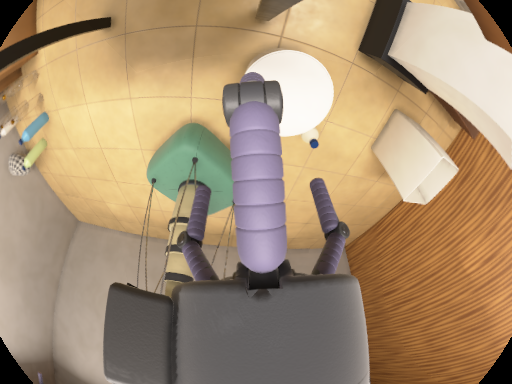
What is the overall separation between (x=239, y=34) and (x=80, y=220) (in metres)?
2.887

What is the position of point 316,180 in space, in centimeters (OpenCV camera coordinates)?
(5.1, -1.0, 14.4)

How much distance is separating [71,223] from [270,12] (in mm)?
2969

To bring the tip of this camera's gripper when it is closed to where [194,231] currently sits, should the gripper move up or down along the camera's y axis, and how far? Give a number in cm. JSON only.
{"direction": "down", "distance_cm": 5.3}

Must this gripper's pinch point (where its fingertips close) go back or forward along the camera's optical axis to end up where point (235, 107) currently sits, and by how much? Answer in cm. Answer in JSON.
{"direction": "back", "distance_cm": 8.8}

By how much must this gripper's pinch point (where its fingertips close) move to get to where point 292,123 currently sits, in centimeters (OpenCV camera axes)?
(13.2, -22.6, 47.5)

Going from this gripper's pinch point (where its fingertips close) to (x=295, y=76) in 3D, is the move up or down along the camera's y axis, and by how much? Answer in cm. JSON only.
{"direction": "up", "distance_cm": 33.9}

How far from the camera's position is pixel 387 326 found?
1152 millimetres

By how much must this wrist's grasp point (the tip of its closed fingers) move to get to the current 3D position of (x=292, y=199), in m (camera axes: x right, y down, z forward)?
(0.277, 0.082, 1.203)

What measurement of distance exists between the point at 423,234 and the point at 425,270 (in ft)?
1.132

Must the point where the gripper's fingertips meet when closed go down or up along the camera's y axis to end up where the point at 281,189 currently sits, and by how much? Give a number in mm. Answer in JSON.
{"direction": "down", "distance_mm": 24}

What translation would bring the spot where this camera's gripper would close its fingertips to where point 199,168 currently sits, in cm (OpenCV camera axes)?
(-26.4, -8.5, 65.9)

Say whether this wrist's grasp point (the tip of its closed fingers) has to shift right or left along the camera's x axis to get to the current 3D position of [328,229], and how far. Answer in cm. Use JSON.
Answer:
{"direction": "right", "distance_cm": 5.1}

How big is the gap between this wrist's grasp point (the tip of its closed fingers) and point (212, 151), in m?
0.705

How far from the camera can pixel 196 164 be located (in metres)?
0.770

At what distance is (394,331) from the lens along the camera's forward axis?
1033mm

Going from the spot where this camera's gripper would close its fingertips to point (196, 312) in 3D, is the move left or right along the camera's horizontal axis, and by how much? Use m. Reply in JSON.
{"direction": "left", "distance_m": 0.018}

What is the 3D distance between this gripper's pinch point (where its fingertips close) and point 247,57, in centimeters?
68.9

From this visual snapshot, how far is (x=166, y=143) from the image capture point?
79.0 cm

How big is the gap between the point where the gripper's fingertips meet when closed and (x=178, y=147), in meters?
0.690
